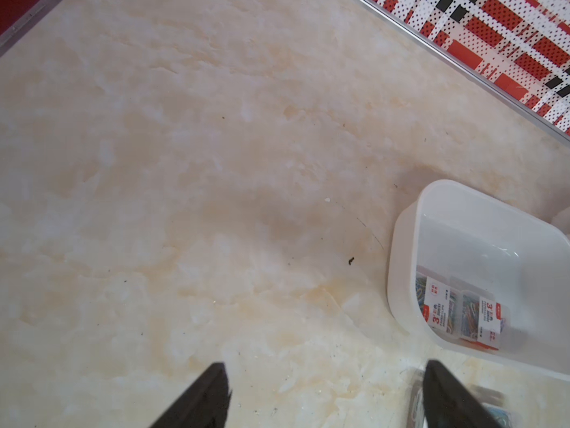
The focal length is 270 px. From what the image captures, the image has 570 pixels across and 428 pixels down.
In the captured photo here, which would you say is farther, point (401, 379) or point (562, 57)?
point (562, 57)

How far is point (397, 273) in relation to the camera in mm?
270

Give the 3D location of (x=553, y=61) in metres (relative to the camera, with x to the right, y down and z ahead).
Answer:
(0.474, -0.253, 0.424)

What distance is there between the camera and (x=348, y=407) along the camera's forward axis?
0.835ft

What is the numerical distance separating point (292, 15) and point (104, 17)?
0.217m

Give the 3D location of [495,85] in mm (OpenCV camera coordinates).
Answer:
(404, -233, 478)

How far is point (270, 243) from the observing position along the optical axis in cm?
28.7

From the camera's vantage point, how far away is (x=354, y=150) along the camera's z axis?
34.2cm

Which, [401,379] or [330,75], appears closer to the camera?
[401,379]

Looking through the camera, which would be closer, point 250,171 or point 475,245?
point 250,171

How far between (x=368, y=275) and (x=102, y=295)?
0.248 meters

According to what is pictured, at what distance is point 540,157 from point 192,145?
56.0 cm

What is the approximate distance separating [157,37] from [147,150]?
12.8 cm

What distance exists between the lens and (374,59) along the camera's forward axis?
39.9 centimetres

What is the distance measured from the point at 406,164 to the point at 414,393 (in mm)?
259

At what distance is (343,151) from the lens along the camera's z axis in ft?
1.110

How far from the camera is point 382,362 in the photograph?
0.273m

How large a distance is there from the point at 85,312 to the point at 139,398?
77 mm

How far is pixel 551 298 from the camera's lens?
30.6 cm

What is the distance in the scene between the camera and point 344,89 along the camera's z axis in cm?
36.8

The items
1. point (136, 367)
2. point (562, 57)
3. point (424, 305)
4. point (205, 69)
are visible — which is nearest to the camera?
point (136, 367)

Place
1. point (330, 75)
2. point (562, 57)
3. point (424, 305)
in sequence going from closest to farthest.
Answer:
point (424, 305) < point (330, 75) < point (562, 57)

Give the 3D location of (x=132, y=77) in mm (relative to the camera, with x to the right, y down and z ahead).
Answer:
(-152, -130, 308)
